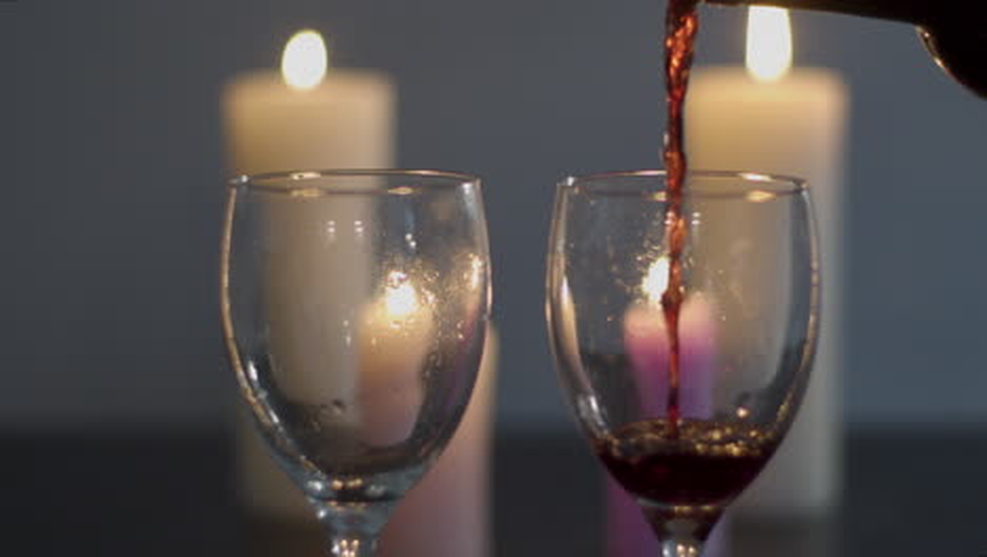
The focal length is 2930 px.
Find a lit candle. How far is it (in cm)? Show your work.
Pixel: (787, 148)
Edges: (762, 9), (817, 511)
Span in pixels = √((817 − 762)² + (511 − 9)²) = 505 px
Real span ≈ 18.3 cm
Distance = focal length × real span / span in pixels = 2930 × 18.3 / 505 = 106.2 cm
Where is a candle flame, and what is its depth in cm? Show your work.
Pixel: (768, 43)
Edges: (768, 9), (768, 81)
Span in pixels = 81 − 9 = 72 px
Real span ≈ 2.7 cm
Distance = focal length × real span / span in pixels = 2930 × 2.7 / 72 = 109.9 cm
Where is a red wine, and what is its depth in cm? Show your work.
Pixel: (686, 461)
Edges: (602, 458), (772, 452)
Span in pixels = √((772 − 602)² + (458 − 452)²) = 170 px
Real span ≈ 4.7 cm
Distance = focal length × real span / span in pixels = 2930 × 4.7 / 170 = 81.0 cm
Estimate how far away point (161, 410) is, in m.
1.376
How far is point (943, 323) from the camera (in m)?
1.370
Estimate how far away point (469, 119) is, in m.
1.348
